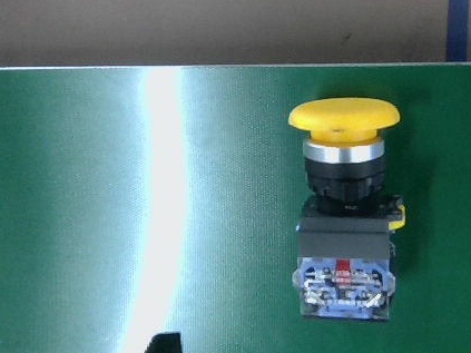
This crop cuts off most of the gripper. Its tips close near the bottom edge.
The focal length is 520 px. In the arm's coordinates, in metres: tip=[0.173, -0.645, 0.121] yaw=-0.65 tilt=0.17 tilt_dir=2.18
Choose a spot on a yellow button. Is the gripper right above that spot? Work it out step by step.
Yellow button: pixel (352, 121)
Going straight down, the gripper lands at: (343, 309)
Gap right in the image: about 0.004 m
Gap up in the image: about 0.069 m
Image right, in the arm's axes = (cos(yaw), sin(yaw)) = (cos(-0.65), sin(-0.65)) = (0.796, -0.605)
Image up, in the arm's axes = (-sin(yaw), cos(yaw)) = (0.605, 0.796)
Move = gap right * image right + gap up * image up = 0.004 * (0.796, -0.605) + 0.069 * (0.605, 0.796) = (0.045, 0.053) m
New position = tip + move = (0.173, -0.645) + (0.045, 0.053) = (0.218, -0.592) m
Distance to move = sqrt(0.045^2 + 0.053^2) = 0.070 m
Lined up (within 0.02 m)? 0.070 >= 0.02, so no
